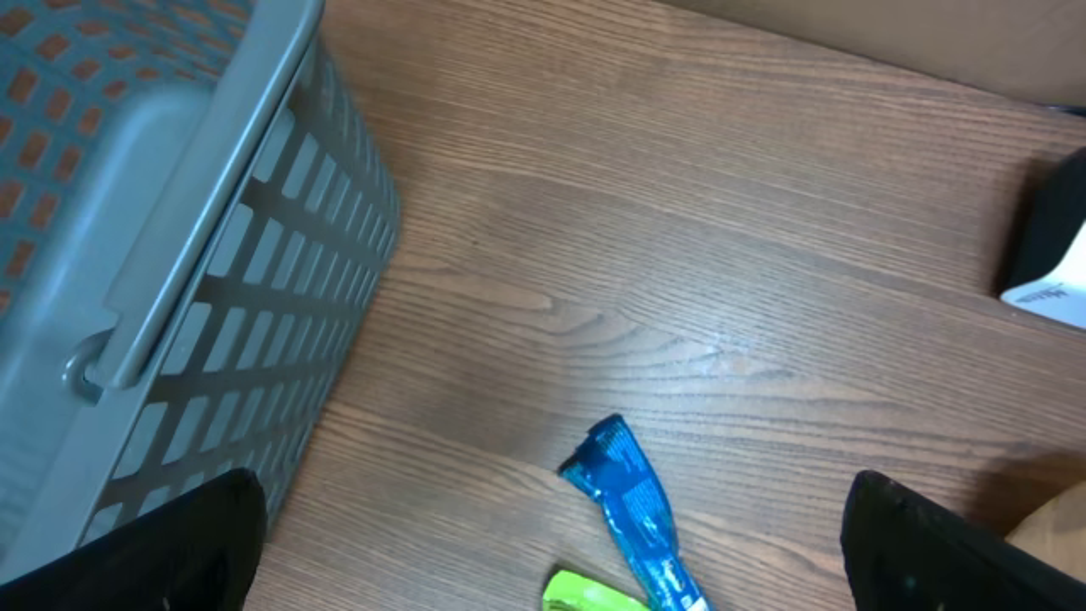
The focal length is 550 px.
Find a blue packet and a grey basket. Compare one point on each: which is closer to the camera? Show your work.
Blue packet: at (608, 472), depth ≈ 38.1 cm
Grey basket: at (201, 206), depth ≈ 14.3 cm
Depths: 14.3 < 38.1
Closer: grey basket
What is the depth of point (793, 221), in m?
0.423
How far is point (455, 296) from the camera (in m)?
0.425
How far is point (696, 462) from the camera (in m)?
0.406
